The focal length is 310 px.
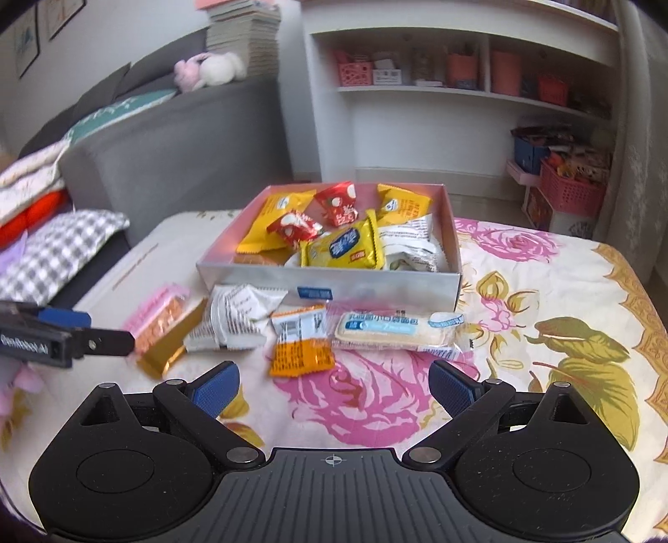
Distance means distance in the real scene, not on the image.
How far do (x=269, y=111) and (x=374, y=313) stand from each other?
95.2 centimetres

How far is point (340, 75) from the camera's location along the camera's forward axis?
812 mm

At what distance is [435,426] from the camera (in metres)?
0.184

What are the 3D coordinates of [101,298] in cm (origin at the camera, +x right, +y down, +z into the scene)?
(-32.0, 1.3, 34.0)

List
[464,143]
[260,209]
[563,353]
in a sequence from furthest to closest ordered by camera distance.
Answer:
1. [464,143]
2. [260,209]
3. [563,353]

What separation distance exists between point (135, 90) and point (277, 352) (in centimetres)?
119.1

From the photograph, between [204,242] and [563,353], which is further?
[204,242]

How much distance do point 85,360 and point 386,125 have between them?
3.749ft

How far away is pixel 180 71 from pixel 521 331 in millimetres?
987

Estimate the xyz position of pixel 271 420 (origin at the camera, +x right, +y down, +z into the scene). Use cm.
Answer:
(-4.5, 9.2, 20.2)

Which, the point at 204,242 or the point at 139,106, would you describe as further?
the point at 139,106

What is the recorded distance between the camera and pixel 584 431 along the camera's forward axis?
0.050 meters

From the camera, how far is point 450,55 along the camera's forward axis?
0.729 m

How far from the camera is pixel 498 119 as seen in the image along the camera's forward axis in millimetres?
896

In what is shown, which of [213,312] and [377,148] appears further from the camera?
[377,148]

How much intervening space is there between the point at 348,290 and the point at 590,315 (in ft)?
0.800

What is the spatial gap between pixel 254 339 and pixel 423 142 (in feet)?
3.569

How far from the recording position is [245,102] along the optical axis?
0.780m

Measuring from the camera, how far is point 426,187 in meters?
0.372

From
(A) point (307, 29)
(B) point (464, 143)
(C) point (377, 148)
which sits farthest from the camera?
(C) point (377, 148)

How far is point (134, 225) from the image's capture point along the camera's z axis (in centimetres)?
51.8

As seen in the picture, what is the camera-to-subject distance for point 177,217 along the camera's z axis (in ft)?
1.612

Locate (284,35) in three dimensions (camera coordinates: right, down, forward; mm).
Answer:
(-184, -921, 843)
